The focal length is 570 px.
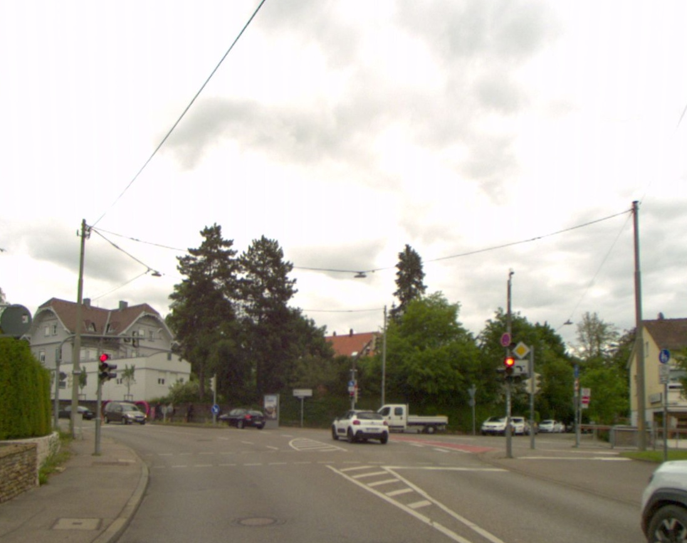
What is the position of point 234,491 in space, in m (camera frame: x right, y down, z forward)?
(-2.22, 4.38, 10.73)

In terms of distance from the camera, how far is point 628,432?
27.2 metres

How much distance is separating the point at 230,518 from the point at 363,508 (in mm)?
2217

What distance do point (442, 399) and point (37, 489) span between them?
3865cm

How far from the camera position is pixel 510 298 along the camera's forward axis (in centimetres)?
1939

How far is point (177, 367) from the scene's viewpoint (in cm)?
6201

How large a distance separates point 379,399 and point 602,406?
701 inches

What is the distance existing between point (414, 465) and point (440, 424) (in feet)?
90.4

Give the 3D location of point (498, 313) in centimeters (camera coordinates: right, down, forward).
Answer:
(1428, 431, 5677)

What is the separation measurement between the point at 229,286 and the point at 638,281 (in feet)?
108

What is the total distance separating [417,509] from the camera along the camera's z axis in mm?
8785

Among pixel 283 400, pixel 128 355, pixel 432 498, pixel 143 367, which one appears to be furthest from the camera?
pixel 128 355

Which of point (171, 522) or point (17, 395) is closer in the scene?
point (171, 522)

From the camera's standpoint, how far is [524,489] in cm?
1167

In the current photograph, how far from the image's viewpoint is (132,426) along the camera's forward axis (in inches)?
1363

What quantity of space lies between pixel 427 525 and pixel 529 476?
726 cm

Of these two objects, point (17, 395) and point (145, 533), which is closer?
point (145, 533)

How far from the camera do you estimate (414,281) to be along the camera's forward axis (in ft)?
235

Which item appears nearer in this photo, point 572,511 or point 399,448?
point 572,511

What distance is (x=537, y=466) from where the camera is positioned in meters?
16.1

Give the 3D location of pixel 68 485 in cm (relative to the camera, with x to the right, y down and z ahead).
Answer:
(-569, 430, 1056)

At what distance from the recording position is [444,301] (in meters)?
51.2

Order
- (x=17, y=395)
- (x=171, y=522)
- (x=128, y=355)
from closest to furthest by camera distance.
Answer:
(x=171, y=522), (x=17, y=395), (x=128, y=355)
